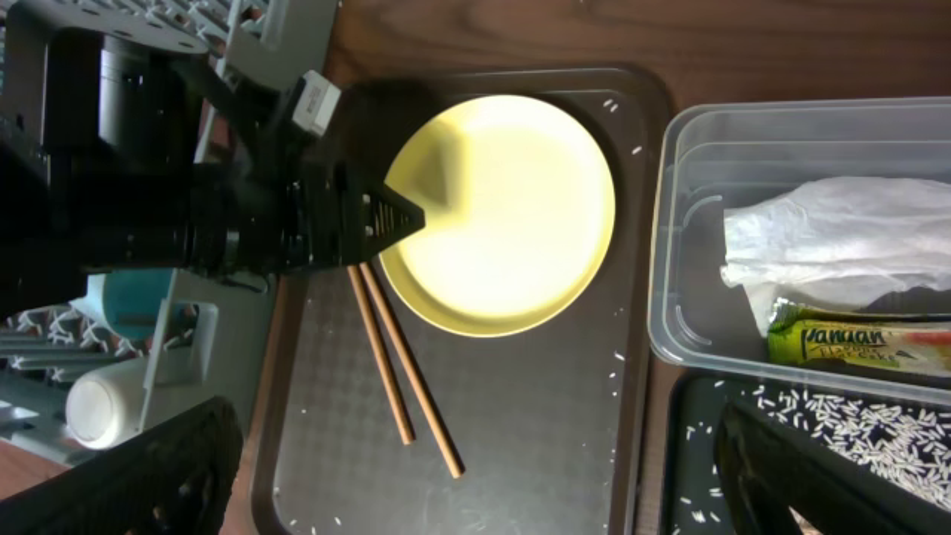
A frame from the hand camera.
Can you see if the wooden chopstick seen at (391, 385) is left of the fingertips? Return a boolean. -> True
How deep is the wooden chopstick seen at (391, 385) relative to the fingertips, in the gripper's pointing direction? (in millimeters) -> 235 millimeters
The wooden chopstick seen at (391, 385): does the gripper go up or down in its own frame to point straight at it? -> Down
